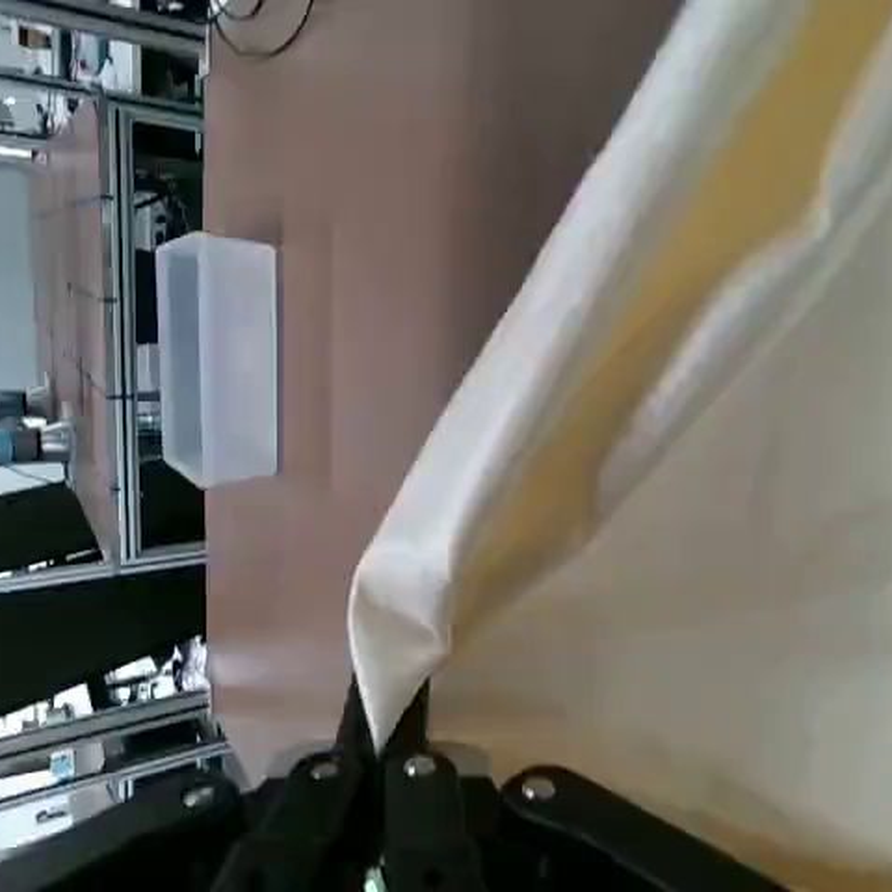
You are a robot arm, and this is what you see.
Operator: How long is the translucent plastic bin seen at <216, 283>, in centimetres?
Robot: 30.2 cm.
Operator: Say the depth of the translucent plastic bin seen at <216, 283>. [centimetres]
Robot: 86.7 cm.
